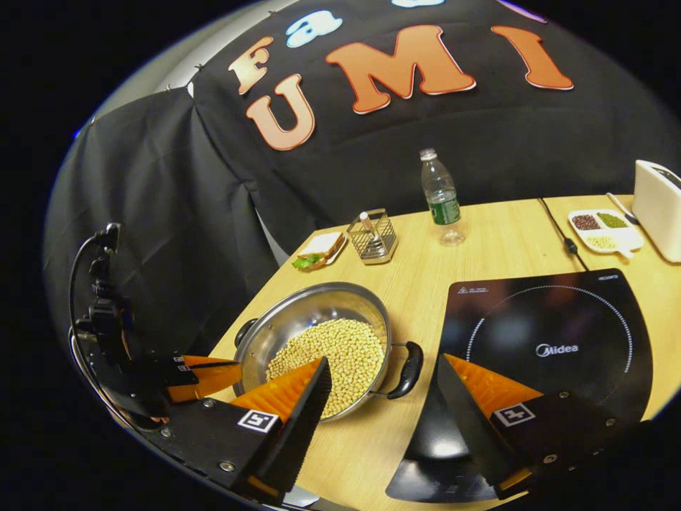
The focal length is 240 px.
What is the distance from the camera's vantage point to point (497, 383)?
3.16 inches

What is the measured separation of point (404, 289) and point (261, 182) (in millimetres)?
687

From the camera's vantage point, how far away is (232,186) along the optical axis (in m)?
0.77

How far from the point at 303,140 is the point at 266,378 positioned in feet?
2.25

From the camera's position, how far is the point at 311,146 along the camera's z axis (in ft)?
2.11

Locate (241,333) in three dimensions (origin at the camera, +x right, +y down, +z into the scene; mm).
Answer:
(-179, 151, 356)

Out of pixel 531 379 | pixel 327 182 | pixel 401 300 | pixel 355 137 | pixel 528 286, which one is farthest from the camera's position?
pixel 327 182

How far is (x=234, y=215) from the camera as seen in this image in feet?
2.63

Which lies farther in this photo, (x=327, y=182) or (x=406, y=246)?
(x=327, y=182)

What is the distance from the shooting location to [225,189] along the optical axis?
75.0 cm

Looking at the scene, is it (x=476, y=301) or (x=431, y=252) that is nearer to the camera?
(x=476, y=301)

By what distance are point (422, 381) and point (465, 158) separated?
609 millimetres

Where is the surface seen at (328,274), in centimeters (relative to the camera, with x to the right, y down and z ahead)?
(-2.9, 5.0, 54.5)

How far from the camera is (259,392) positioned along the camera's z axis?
9.6cm

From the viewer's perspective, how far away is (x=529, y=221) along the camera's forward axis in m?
0.38

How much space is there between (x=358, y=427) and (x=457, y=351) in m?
0.17

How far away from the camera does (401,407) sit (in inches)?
8.41

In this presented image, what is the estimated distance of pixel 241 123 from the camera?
61.2 cm

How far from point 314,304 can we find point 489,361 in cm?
28.0

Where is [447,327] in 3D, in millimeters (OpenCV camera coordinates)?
(125, 98, 239)

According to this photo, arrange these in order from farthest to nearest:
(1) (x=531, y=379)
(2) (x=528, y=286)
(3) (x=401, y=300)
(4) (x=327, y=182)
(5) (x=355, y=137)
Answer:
(4) (x=327, y=182) > (5) (x=355, y=137) > (3) (x=401, y=300) > (2) (x=528, y=286) > (1) (x=531, y=379)

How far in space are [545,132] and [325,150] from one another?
66.1 centimetres

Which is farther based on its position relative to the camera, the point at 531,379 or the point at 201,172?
the point at 201,172
